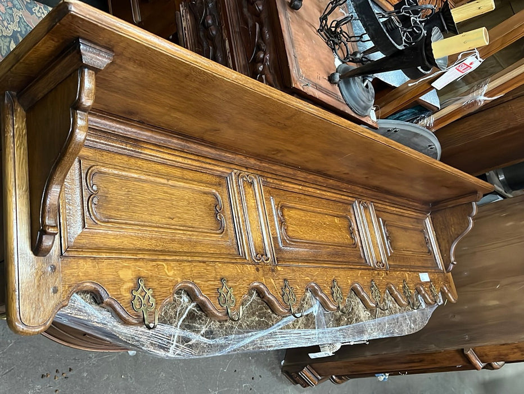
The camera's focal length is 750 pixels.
Nearer to camera: the brass hook at (144, 303), or the carved wood panel at (312, 227)?
=> the brass hook
How far from the camera would you say pixel (187, 117) is (m)?
=> about 1.65 m
Tell me the distance from the camera to pixel (269, 203). Use m.
=> about 1.94 m
What depth would a depth sensor at the camera report for pixel (191, 126) (m)?
=> about 1.70 m
Let me know the depth of pixel (56, 271). Use m.
=> about 1.43 m
